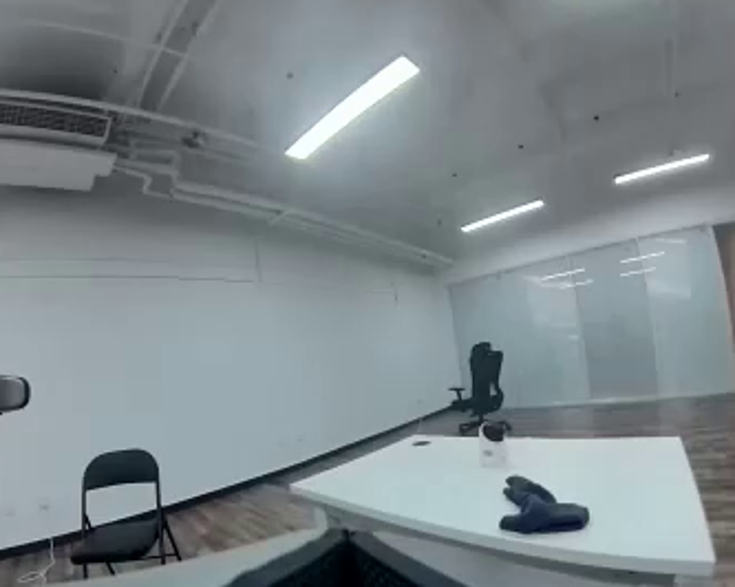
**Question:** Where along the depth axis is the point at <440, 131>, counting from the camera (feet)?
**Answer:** approx. 12.4ft

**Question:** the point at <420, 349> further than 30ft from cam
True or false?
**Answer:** false

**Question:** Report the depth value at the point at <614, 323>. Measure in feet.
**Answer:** approx. 13.2ft

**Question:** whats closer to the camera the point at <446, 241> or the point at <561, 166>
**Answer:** the point at <561, 166>

